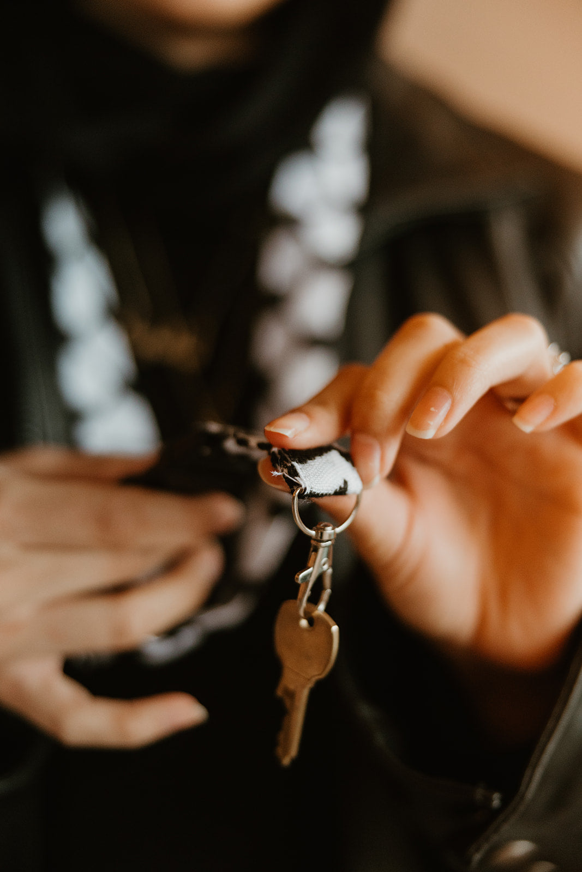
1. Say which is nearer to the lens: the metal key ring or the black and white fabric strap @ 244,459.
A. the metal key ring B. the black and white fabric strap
A.
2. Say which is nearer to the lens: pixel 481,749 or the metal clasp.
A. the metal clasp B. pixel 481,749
A.
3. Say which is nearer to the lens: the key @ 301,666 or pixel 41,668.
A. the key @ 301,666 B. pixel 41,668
A.
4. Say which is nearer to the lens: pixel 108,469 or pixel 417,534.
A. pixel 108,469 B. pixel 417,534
B.
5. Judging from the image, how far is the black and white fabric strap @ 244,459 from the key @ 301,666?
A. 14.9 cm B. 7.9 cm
B.
